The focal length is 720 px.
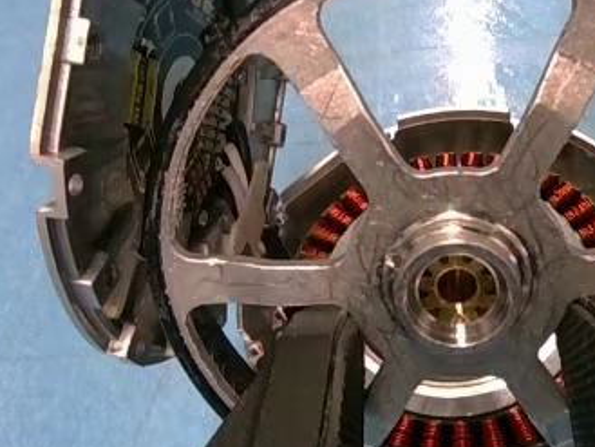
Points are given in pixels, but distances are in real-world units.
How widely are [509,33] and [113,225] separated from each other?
0.170 metres

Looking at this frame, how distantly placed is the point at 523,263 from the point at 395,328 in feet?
0.061

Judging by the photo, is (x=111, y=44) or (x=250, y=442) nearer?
(x=250, y=442)

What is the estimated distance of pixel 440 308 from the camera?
0.092 m

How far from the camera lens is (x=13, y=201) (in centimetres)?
24.4

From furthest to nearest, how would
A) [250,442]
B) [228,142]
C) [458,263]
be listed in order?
1. [228,142]
2. [458,263]
3. [250,442]

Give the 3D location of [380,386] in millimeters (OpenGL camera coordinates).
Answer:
(11, -22, -95)

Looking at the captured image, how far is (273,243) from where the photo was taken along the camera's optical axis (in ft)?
0.548

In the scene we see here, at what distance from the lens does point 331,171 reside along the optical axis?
170 millimetres

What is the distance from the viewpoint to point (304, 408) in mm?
72

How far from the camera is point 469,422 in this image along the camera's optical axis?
0.131m

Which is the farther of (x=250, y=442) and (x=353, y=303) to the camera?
(x=353, y=303)

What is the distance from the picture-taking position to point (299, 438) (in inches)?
2.69

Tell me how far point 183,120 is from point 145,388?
111mm

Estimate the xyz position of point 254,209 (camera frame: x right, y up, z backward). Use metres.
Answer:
(-0.009, 0.003, -0.156)

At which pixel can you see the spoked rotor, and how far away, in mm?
[465, 180], 88 mm

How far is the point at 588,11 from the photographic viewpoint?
0.081 m

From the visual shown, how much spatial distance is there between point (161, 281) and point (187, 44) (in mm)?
47
